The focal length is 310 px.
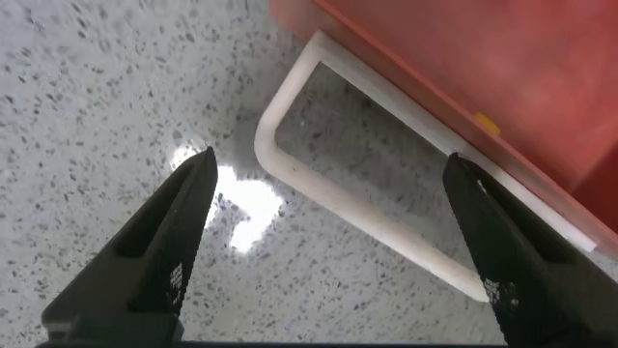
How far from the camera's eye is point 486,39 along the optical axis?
15.9cm

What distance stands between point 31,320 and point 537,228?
0.838 feet

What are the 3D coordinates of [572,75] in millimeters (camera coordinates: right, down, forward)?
(143, -55, 167)

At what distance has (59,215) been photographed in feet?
0.545

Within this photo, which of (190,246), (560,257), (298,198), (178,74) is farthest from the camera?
(298,198)

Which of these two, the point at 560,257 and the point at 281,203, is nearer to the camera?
the point at 560,257

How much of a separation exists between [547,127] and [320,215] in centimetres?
13.5

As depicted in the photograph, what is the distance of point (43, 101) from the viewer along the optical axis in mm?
149

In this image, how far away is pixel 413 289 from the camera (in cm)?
20.3

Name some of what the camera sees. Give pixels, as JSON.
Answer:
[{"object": "handle", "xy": [319, 184]}]

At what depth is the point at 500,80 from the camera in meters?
0.164

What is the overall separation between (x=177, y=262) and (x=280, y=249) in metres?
0.097

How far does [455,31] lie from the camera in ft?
0.517

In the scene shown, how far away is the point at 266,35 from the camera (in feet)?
0.493

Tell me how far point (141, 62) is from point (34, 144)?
0.069 metres

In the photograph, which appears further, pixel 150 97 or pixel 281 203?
pixel 281 203

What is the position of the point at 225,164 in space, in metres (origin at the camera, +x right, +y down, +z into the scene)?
(-0.043, -0.007, 0.167)

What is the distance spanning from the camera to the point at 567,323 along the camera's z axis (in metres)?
0.064
